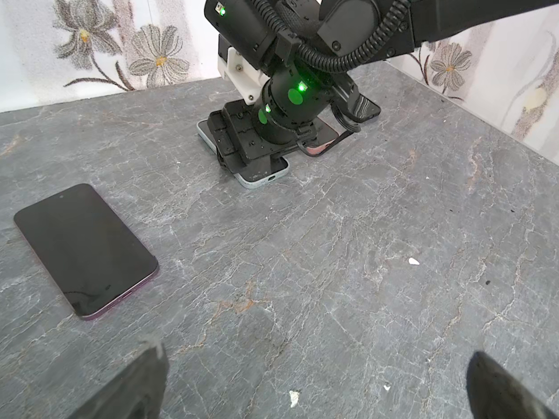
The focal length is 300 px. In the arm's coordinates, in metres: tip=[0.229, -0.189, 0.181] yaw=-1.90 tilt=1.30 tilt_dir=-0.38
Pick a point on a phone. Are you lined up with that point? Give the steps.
Phone: at (99, 263)
Going straight down, the gripper lands: below the image
Gap right in the image: about -0.176 m
Gap up in the image: about 0.132 m
Image right, in the arm's axes = (cos(yaw), sin(yaw)) = (cos(-1.90), sin(-1.90)) = (-0.323, -0.946)
Image up, in the arm's axes = (-sin(yaw), cos(yaw)) = (0.946, -0.323)
Move = gap right * image right + gap up * image up = -0.176 * (-0.323, -0.946) + 0.132 * (0.946, -0.323) = (0.182, 0.124) m
Target = tip + move = (0.229, -0.189) + (0.182, 0.124) = (0.411, -0.065) m
Distance to move = sqrt(0.182^2 + 0.124^2) = 0.220 m
Lined up (within 0.02 m)? 0.220 >= 0.02, so no
